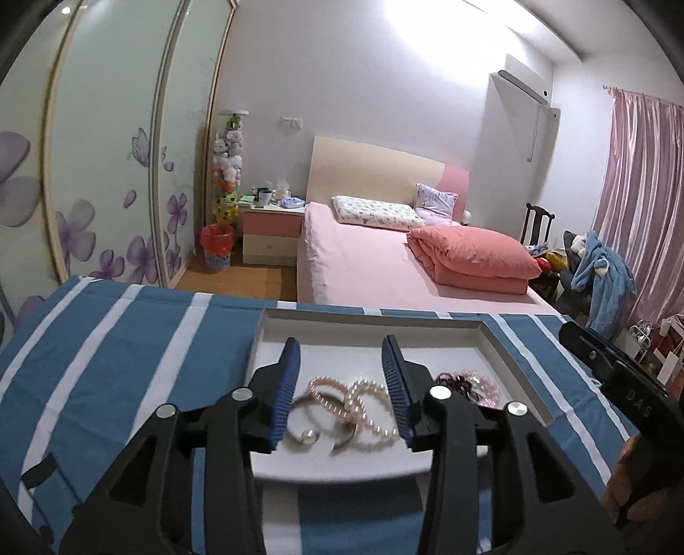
Pixel [369, 160] sits deeper in the scene than pixel [228, 366], by 176.1 cm.
From the camera's viewpoint, the closer of pixel [275, 107] and pixel [359, 246] is pixel [359, 246].
Pixel [149, 325] is at a depth of 27.9 cm.
Taking depth into account, pixel [149, 325] and pixel [352, 381] are 27.2 cm apart.
The range from the camera to pixel [352, 381] is 27.7 cm.
